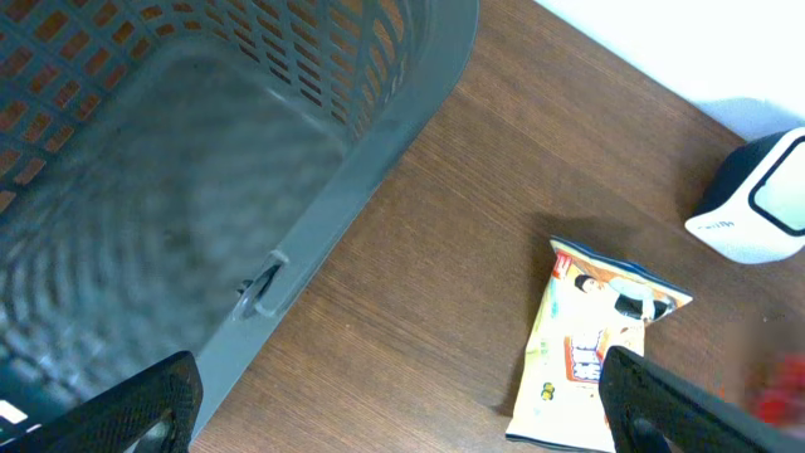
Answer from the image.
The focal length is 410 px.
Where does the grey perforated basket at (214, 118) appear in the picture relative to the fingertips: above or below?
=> Above.
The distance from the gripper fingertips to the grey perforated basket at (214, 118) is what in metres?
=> 0.375 m.
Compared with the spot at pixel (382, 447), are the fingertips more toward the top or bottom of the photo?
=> Top.
